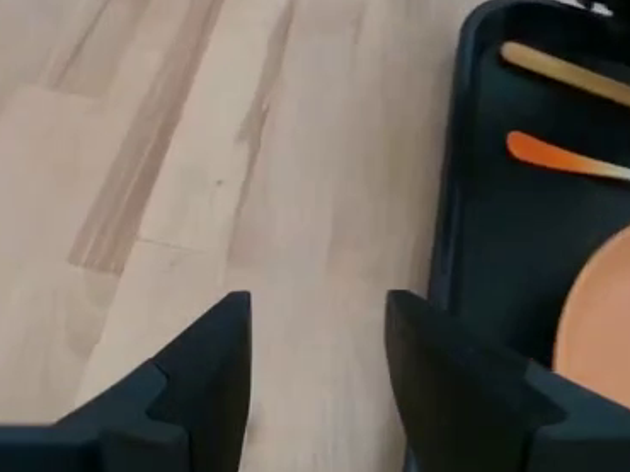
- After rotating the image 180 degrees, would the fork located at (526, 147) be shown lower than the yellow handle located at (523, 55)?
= no
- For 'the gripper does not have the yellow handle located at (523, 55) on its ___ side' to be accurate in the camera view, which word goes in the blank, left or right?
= left
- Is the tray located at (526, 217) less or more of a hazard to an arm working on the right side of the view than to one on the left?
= more
